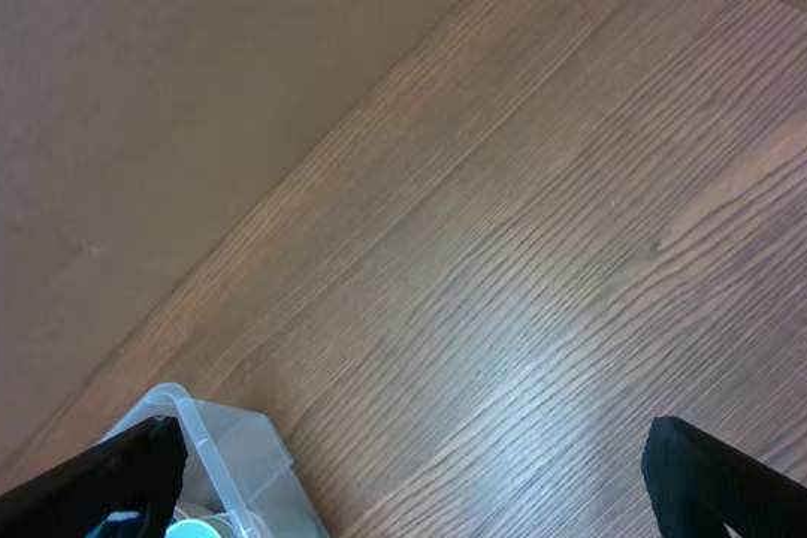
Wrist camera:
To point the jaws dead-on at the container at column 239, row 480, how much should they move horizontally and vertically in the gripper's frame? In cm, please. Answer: left: 13.6, down: 24.6
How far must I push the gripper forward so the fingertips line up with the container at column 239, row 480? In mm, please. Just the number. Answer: 209
